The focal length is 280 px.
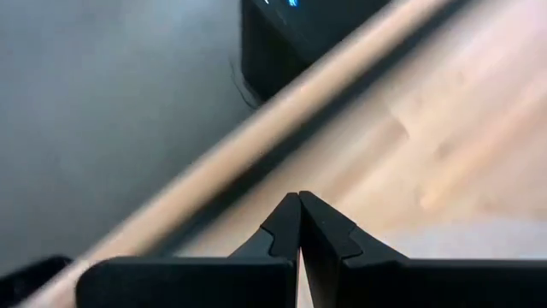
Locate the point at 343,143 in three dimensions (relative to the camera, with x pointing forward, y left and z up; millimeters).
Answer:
(241, -59, 11)

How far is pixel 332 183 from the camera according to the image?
23.8 cm

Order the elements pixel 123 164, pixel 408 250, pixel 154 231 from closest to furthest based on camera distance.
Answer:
pixel 154 231
pixel 408 250
pixel 123 164

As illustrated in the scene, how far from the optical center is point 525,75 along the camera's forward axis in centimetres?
26.5

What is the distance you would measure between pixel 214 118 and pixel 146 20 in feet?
1.510

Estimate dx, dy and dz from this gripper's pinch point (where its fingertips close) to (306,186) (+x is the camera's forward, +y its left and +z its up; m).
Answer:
(0.126, -0.016, -0.006)

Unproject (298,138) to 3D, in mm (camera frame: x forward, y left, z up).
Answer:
(237, -20, 16)

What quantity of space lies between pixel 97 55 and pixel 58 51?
0.139m

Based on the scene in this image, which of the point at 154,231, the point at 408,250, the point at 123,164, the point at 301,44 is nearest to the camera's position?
the point at 154,231

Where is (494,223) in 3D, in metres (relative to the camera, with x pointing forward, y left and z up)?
(0.252, -0.202, -0.062)

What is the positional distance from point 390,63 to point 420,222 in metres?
0.145

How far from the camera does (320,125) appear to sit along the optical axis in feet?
0.786

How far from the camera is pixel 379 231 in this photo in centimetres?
24.0

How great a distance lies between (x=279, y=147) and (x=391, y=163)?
102 millimetres

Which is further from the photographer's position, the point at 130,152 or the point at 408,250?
the point at 130,152

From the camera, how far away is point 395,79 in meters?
0.251

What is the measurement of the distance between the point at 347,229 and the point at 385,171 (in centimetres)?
18.9

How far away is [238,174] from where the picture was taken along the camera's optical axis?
0.219 metres

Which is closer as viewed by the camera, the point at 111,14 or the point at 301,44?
the point at 301,44

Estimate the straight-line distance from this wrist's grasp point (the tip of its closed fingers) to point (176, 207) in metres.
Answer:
0.135

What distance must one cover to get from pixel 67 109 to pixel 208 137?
518mm

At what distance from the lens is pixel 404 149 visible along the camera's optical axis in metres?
0.247

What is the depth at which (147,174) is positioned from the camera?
1005 millimetres

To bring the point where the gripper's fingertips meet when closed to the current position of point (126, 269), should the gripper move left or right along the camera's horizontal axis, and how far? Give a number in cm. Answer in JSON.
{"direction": "left", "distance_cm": 2.8}

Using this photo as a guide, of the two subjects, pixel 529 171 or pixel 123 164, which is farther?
pixel 123 164

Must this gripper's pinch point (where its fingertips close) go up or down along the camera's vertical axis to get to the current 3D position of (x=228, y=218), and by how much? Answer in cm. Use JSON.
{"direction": "down", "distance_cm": 3.2}

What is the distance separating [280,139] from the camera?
0.231 meters
